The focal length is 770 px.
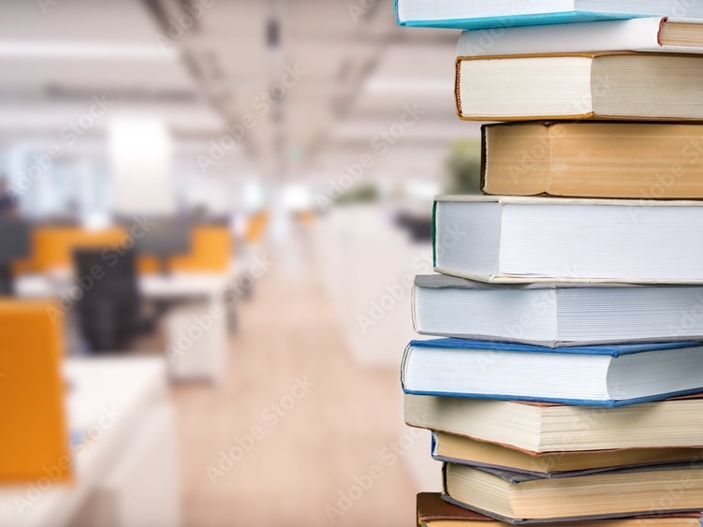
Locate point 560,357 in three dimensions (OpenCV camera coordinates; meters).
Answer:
(0.12, 0.06, 0.47)

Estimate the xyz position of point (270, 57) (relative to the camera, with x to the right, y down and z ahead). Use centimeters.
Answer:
(-67, -172, 638)

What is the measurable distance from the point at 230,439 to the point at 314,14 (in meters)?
3.12

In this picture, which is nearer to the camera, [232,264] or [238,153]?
[232,264]

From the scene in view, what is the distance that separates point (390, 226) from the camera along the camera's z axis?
591cm

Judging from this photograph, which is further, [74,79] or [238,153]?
[238,153]

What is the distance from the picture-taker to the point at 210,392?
4.09m

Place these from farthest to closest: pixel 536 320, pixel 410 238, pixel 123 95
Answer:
pixel 123 95 > pixel 410 238 > pixel 536 320

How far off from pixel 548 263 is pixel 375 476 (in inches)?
97.6

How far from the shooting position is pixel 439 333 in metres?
0.50

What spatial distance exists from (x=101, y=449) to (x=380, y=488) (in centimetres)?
150

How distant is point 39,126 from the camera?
472 inches

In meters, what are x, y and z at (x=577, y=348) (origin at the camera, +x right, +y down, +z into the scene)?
(0.13, 0.05, 0.47)

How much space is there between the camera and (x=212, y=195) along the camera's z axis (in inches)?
923

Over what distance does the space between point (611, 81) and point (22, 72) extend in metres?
7.58

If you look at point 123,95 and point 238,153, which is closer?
point 123,95

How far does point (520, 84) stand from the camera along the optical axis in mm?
461

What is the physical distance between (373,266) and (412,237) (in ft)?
1.12

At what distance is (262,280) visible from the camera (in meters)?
9.47

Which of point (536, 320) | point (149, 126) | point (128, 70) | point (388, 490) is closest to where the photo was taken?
point (536, 320)

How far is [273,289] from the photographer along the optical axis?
8.67 meters

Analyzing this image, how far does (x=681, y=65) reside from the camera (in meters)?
0.46

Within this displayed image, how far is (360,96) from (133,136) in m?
3.53
